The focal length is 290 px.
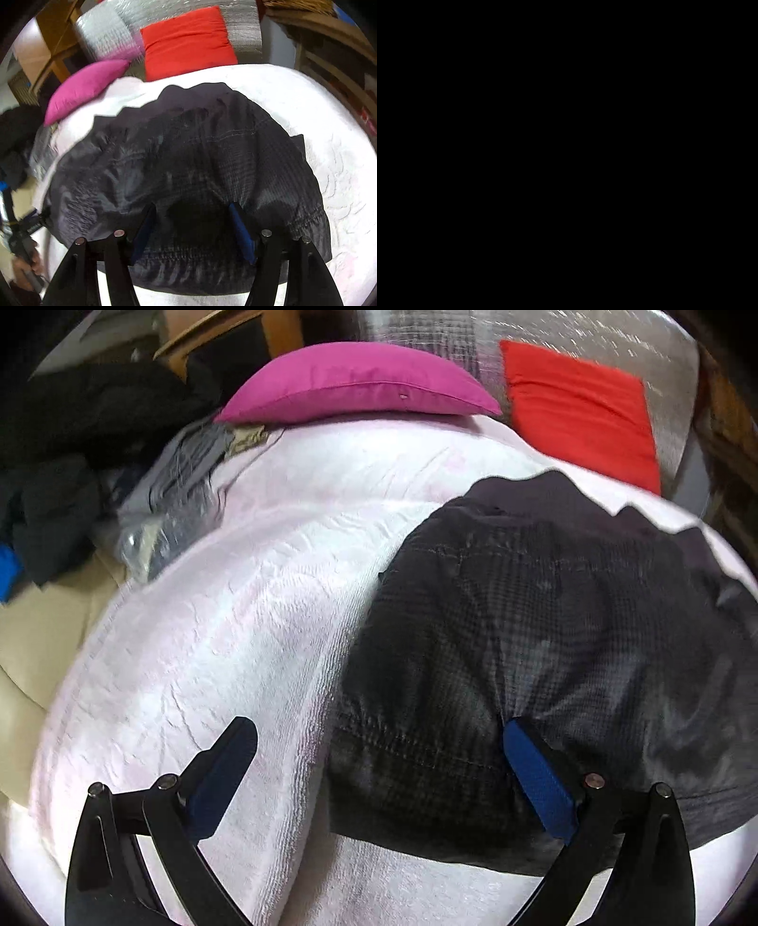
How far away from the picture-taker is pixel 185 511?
1.073ft

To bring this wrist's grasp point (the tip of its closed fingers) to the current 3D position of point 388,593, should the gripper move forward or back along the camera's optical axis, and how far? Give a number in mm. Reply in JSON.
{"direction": "forward", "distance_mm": 29}

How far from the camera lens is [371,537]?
0.950 ft

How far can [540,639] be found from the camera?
0.12 meters

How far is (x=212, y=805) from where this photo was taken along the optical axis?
0.06 meters

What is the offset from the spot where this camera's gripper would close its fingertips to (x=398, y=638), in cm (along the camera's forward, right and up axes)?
(0.7, 1.0, 3.3)

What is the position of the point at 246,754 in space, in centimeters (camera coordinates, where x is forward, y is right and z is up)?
(9.3, -4.9, -4.4)

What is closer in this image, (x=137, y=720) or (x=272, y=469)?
(x=137, y=720)

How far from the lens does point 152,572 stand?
323mm

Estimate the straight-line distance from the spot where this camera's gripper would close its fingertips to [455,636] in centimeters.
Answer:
5.0

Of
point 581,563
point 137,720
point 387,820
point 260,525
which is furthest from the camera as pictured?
point 260,525

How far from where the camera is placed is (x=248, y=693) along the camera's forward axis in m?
0.19

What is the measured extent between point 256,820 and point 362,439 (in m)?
0.44

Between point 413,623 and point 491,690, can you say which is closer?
point 491,690

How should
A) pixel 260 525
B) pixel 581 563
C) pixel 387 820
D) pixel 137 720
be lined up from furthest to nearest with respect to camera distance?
pixel 260 525 > pixel 137 720 > pixel 581 563 > pixel 387 820

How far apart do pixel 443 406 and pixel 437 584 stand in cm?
30.9

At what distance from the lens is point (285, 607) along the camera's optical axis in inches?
9.42

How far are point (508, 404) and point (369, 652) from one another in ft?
2.28

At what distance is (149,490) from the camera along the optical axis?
10.80 inches

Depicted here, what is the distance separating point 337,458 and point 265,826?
425 mm

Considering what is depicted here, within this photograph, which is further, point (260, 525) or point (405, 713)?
point (260, 525)

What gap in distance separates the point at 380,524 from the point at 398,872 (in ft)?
1.03

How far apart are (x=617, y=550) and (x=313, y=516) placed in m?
0.33

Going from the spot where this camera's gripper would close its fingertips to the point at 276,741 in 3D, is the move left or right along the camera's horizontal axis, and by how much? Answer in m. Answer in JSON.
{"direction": "left", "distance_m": 0.063}

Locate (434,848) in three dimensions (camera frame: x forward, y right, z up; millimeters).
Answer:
(92, 23, -85)

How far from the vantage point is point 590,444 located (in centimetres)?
38.1

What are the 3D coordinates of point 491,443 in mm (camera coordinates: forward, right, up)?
(322, 161, 269)
